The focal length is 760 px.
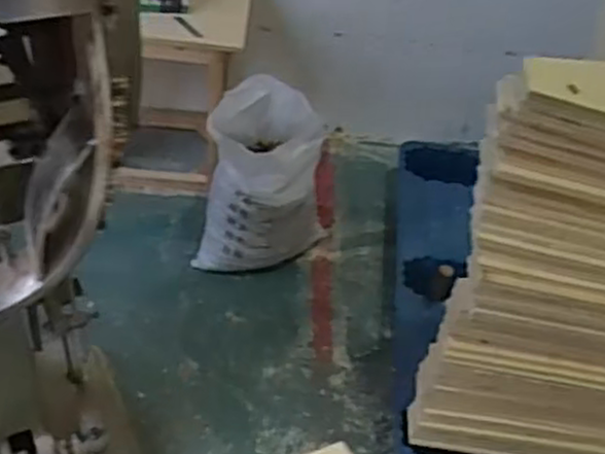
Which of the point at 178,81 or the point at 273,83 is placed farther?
the point at 178,81

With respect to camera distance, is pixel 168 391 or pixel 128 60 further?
pixel 168 391

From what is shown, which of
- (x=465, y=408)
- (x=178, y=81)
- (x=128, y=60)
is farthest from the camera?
(x=178, y=81)

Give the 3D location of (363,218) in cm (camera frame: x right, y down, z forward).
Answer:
(16.2, -2.2, 208.0)

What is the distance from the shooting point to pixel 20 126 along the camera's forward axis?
0.414 m

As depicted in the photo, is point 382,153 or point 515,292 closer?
point 515,292

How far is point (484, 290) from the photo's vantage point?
3.876 feet

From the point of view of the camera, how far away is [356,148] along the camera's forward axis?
7.380 feet

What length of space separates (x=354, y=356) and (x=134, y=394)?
19.79 inches

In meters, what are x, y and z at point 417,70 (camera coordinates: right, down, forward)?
(0.314, -0.432, 2.164)

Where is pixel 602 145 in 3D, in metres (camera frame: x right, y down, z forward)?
(0.386, -0.104, 1.025)

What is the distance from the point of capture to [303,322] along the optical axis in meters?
1.828

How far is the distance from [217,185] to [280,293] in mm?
320

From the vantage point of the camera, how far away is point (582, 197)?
1082 millimetres

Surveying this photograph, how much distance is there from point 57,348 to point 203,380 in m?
0.350

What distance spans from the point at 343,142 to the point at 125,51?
4.760 feet

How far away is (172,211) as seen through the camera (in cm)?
200.5

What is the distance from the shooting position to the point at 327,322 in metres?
1.828

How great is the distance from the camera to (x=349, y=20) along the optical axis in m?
2.152

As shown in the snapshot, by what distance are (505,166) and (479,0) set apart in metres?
1.106

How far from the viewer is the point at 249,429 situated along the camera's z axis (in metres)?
1.593

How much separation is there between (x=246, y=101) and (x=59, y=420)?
83.2 cm

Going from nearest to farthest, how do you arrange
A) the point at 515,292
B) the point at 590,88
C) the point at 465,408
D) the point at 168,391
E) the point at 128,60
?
the point at 128,60 → the point at 590,88 → the point at 515,292 → the point at 465,408 → the point at 168,391
